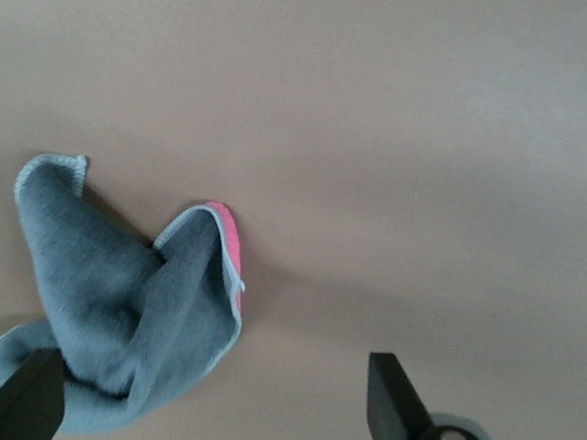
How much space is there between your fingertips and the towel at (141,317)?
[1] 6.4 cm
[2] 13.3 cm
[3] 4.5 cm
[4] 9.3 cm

[2] 13.3 cm

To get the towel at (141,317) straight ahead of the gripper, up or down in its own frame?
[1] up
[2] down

[2] down

